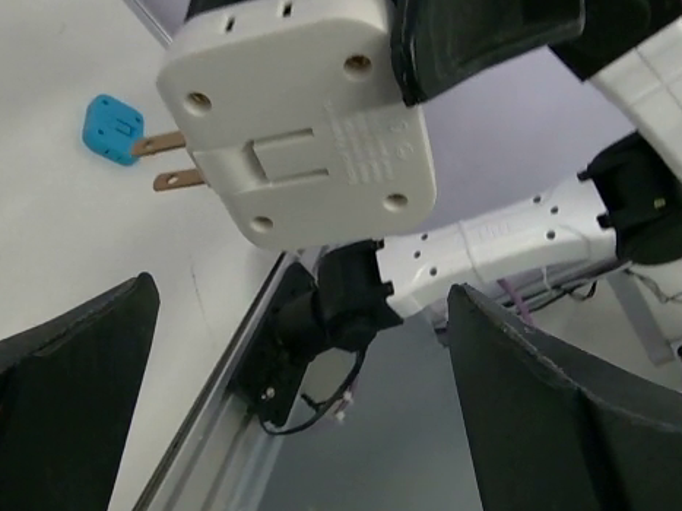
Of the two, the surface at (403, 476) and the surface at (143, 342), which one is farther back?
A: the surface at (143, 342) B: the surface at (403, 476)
B
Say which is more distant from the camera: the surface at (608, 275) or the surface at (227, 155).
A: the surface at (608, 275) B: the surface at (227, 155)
A
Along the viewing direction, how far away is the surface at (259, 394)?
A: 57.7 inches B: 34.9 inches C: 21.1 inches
C
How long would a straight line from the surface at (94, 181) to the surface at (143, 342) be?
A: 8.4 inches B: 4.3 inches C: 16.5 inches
C
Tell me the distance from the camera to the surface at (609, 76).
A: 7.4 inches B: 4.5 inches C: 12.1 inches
C
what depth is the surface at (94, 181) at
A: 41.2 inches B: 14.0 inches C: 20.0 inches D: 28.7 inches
C
